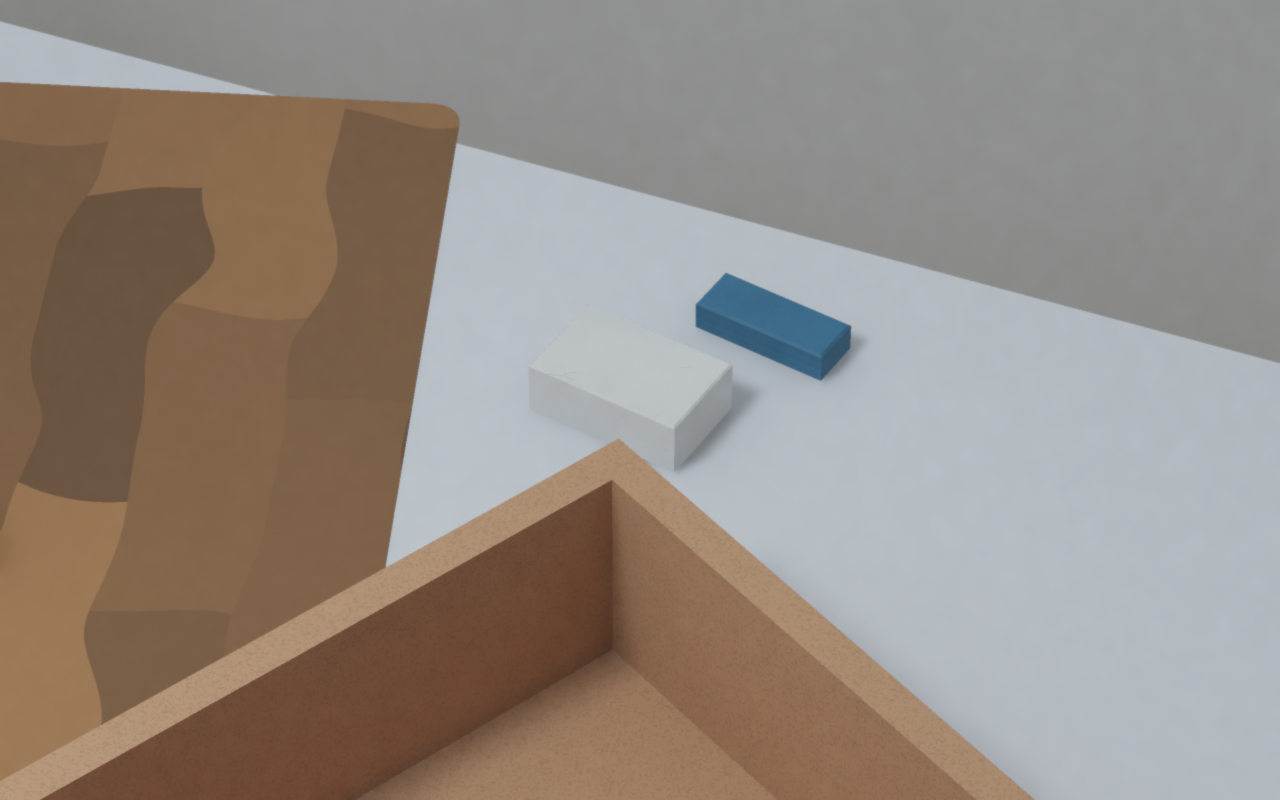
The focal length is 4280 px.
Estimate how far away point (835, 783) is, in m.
1.216
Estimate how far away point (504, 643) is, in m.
1.255
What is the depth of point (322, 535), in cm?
133.3
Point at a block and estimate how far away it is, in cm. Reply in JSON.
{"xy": [773, 326], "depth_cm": 138.7}
